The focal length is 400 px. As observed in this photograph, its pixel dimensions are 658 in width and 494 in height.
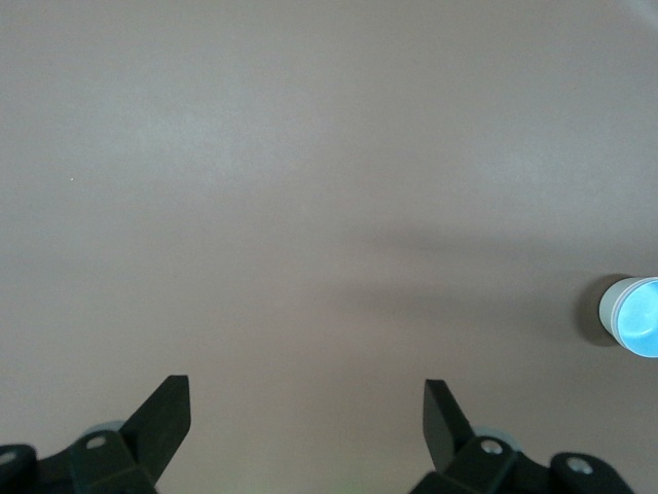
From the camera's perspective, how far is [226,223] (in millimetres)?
601

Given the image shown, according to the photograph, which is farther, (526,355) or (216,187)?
(526,355)

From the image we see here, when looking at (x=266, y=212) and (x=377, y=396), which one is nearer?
(x=266, y=212)

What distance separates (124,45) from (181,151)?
0.165 meters

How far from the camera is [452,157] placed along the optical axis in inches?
23.38

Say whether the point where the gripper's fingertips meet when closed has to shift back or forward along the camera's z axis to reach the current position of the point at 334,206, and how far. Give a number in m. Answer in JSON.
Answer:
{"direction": "forward", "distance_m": 0.436}

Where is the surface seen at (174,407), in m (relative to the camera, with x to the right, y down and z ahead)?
(-0.055, 0.054, 0.138)

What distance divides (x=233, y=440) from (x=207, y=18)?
649 mm

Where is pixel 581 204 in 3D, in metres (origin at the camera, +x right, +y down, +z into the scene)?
(0.383, -0.072, 0.608)

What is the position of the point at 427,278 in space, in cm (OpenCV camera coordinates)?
(14.8, 4.2, 61.9)

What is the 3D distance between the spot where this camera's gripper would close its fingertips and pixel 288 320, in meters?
0.467

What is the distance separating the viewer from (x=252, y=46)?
56.6cm

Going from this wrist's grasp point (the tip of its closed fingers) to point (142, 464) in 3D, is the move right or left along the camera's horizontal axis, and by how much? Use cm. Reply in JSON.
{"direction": "left", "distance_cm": 4.6}

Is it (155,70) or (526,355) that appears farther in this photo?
(526,355)

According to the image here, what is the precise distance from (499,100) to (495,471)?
59.6 centimetres

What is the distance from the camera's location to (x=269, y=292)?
618 mm

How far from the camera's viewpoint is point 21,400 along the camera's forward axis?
63.6 centimetres

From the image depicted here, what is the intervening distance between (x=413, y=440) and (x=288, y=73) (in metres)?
0.610

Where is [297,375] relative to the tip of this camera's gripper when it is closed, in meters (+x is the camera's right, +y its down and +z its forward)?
(-0.045, 0.136, 0.474)

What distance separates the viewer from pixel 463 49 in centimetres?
57.2

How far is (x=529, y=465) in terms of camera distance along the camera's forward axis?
0.346 feet

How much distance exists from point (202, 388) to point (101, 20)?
1.851 feet

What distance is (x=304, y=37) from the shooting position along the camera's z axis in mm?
565

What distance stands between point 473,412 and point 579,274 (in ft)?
0.913

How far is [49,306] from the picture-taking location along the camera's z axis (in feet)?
2.016
